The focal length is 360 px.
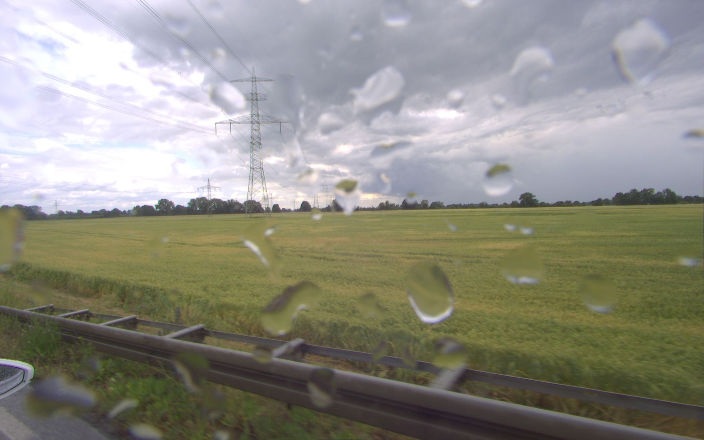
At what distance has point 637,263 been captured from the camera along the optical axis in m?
16.1

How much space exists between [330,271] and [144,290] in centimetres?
659

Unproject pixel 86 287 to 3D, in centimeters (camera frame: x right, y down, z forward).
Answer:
(-951, 210, 1288)

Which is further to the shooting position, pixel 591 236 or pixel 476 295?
pixel 591 236

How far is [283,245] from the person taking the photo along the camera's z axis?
27.5 metres

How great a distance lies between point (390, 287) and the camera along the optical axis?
39.1 feet

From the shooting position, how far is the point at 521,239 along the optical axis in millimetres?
30006

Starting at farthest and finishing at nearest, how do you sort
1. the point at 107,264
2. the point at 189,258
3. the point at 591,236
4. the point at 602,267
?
the point at 591,236 > the point at 189,258 > the point at 107,264 > the point at 602,267

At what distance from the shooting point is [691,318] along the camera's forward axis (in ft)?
26.7

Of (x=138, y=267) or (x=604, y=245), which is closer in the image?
(x=138, y=267)

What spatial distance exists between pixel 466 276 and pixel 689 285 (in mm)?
6912

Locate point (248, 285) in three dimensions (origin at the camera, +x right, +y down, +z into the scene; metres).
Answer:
(-3.42, 1.87, 11.86)

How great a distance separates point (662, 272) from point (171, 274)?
63.1ft

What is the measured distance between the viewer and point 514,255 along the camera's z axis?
19.6 meters

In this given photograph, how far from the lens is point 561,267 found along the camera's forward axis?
50.9 ft

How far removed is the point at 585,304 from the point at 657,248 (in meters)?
17.8

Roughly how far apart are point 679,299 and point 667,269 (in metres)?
6.23

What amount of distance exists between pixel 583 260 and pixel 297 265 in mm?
13603

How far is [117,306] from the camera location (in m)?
10.7

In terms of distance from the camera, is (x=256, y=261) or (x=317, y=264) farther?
(x=256, y=261)

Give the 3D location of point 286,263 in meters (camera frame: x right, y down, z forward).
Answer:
(-3.23, 1.73, 17.54)

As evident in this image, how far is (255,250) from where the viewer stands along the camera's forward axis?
24.1m

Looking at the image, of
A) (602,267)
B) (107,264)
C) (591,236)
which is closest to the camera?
(602,267)
